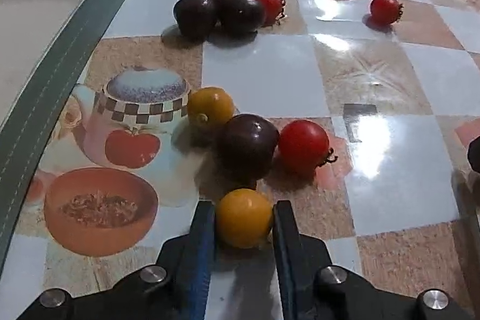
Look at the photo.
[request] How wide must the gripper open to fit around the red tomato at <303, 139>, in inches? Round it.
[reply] 1 inch
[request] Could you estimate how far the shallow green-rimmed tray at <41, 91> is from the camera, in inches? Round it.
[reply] 5 inches
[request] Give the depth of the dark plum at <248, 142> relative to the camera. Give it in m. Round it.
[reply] 0.13 metres
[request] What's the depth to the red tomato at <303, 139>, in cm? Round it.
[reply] 14 centimetres
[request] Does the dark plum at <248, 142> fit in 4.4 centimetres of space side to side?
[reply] yes
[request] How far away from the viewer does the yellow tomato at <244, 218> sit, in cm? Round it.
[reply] 11 centimetres
